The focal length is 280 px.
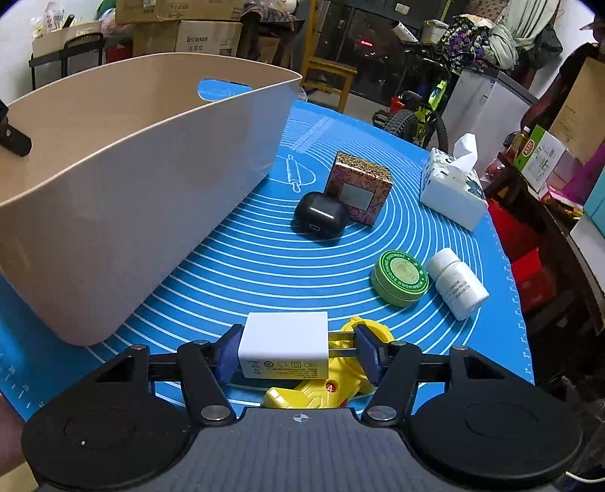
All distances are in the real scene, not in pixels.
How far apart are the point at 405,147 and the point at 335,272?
1.364 feet

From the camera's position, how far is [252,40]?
98.9 cm

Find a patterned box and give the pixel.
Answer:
(361, 187)

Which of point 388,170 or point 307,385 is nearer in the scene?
point 307,385

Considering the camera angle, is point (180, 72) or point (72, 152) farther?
point (180, 72)

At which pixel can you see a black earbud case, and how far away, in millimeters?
[321, 215], 242 millimeters

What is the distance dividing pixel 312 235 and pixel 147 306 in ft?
0.499

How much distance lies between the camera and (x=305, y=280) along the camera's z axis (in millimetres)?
216

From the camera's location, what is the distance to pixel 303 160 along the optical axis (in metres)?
0.350

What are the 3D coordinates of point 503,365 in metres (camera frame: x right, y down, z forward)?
(0.189, 0.092, 0.202)

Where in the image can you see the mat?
(265, 265)

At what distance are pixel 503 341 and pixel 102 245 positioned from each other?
1.059ft

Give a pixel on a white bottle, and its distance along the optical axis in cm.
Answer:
(458,282), 21.4 cm

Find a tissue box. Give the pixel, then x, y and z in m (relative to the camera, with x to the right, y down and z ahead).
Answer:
(452,189), at (0.195, -0.099, 0.318)

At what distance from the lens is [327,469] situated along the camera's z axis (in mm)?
42

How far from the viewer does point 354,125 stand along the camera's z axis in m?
0.518

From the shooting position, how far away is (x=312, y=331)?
12.7 centimetres

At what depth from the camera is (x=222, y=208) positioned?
21.3 centimetres

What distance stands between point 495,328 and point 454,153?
284 mm

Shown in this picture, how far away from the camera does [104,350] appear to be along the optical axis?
0.138 m

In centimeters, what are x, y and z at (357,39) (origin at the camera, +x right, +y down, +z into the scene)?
(58.8, -239.1, 222.0)

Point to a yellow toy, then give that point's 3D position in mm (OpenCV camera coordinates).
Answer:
[333, 386], at (17, 64, 142)

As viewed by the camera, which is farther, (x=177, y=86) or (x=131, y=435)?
(x=177, y=86)
